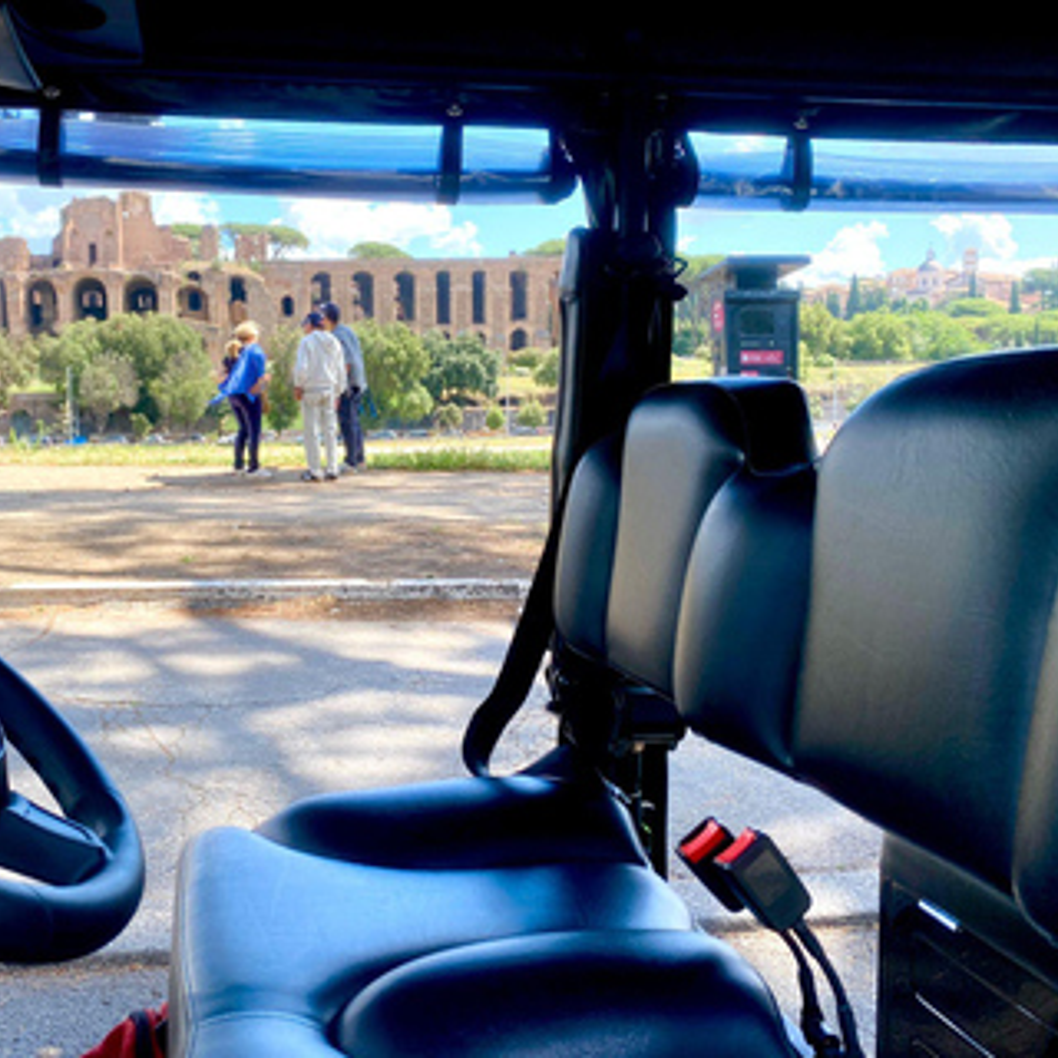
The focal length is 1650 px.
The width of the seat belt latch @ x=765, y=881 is 0.05 metres.
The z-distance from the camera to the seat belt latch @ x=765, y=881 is 1.27 metres.
